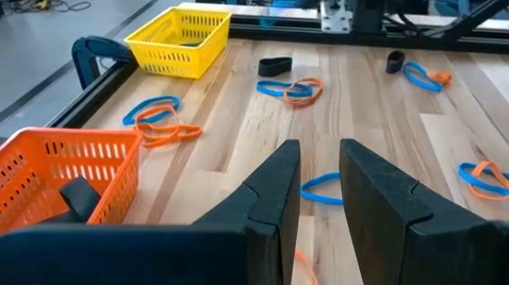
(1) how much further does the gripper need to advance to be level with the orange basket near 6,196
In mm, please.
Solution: 141 mm
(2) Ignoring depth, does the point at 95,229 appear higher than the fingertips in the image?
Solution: no
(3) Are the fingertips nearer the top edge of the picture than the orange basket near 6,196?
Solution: yes
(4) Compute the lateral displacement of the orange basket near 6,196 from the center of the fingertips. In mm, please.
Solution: 247 mm left
